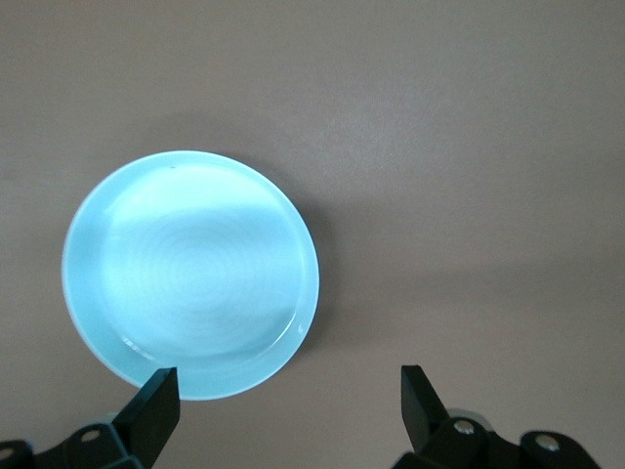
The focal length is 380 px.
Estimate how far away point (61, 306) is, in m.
0.29
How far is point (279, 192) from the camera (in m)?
0.27
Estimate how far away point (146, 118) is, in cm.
27.2
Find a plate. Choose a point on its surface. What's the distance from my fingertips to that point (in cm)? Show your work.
Where the fingertips would meet: at (290, 373), depth ≈ 16.4 cm
Plate: at (189, 269), depth ≈ 28.7 cm
Forward = object depth - fingertip depth = 28.7 - 16.4 = 12.3 cm
Right of the fingertips ≈ -8.4 cm
Down from the fingertips ≈ -3.5 cm
Total distance = √(forward² + right² + down²) = √(12.3² + (-8.4)² + (-3.5)²) = 15.3 cm
